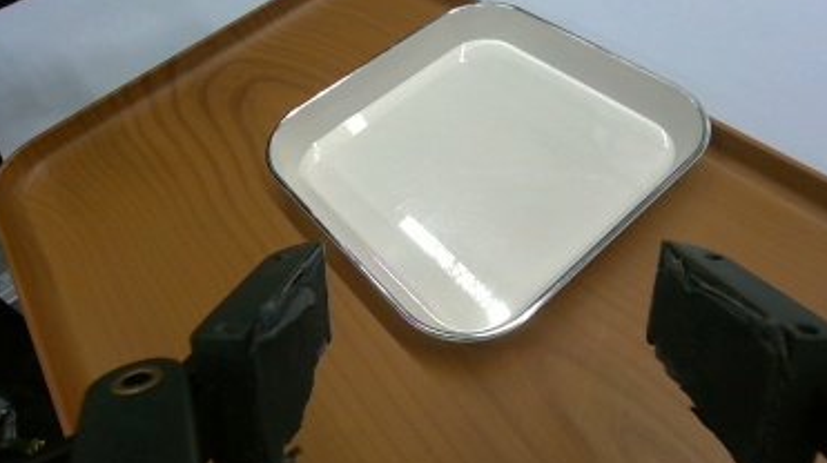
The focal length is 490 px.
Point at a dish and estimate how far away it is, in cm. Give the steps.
Location: (484, 152)
Edge pixels: (357, 263), (592, 45)
Size in pixels = sqrt((592 - 357)^2 + (263 - 45)^2) = 321 px
Physical size: about 15.1 cm
Distance from the camera = focal length * physical size / size in pixels = 490 * 15.1 / 321 = 23.0 cm
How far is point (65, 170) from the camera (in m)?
0.265
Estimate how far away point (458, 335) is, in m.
0.167
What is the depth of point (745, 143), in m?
0.195
